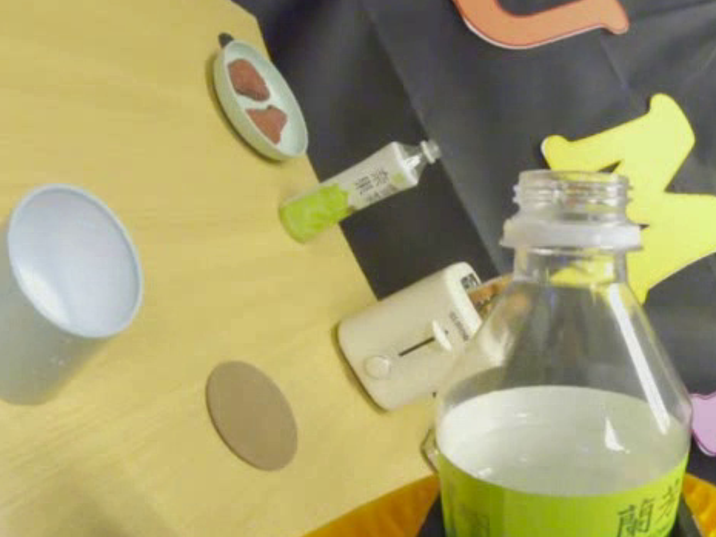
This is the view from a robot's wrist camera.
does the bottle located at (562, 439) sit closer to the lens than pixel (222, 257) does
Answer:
Yep
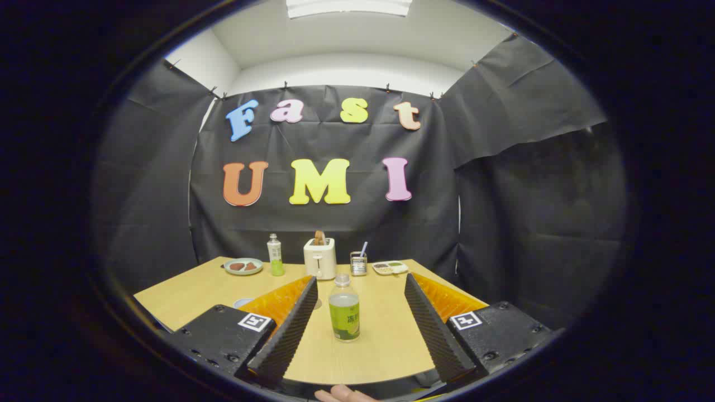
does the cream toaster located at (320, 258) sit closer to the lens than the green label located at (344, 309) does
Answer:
Nope
